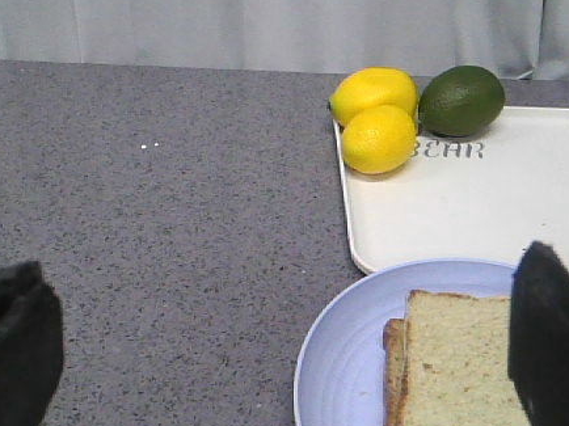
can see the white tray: yes
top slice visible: yes
